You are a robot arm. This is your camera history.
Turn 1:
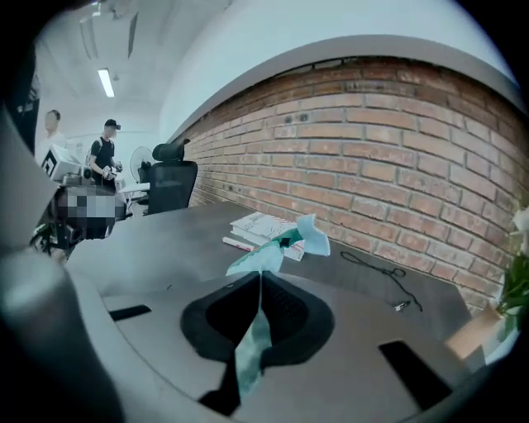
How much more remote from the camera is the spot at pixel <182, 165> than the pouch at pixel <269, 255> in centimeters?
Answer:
61.0cm
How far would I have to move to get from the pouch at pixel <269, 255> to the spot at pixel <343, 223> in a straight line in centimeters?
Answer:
39.2cm
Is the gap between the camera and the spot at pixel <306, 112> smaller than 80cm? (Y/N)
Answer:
Y
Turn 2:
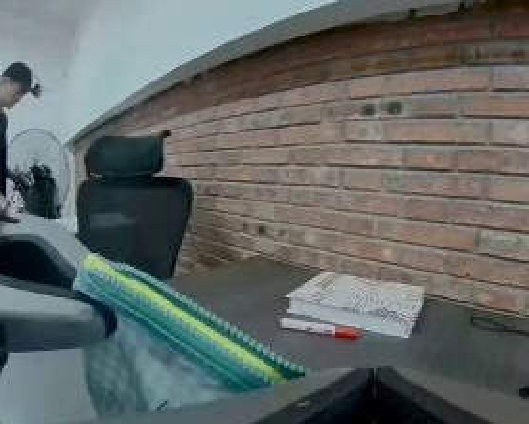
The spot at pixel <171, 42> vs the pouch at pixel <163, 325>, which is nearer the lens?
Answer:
the pouch at pixel <163, 325>
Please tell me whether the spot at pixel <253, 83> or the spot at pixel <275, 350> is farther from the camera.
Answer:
the spot at pixel <253, 83>
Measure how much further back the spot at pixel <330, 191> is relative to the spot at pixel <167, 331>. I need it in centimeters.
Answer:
64.2cm
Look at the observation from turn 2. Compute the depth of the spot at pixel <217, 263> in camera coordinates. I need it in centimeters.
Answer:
124.9cm
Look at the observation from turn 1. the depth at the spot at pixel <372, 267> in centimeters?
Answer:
28.2cm
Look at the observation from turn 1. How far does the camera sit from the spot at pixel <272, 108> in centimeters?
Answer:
48.8cm
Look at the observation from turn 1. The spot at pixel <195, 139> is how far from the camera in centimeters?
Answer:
110.3cm
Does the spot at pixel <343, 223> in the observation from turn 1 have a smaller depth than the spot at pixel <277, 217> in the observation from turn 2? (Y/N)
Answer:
Y
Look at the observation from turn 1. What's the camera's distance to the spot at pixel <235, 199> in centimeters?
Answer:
79.2cm
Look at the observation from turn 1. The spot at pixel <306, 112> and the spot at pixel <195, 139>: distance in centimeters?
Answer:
118.6cm
